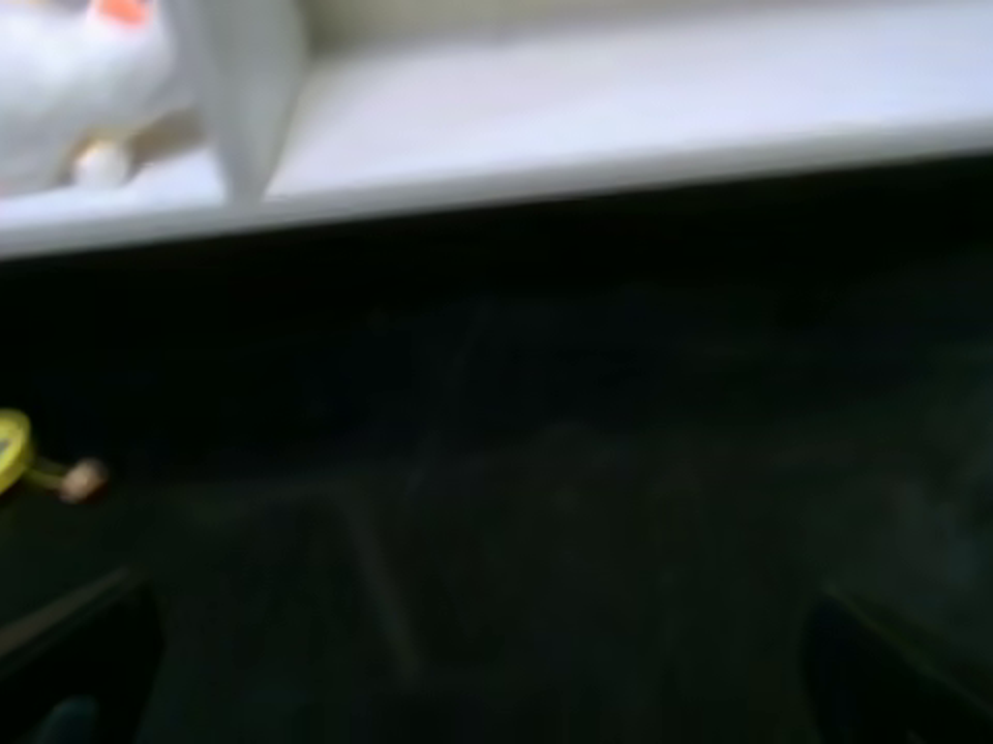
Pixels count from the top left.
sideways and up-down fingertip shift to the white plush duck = 17.6 centimetres to the left, 5.2 centimetres up.
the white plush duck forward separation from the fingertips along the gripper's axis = 20.8 centimetres.
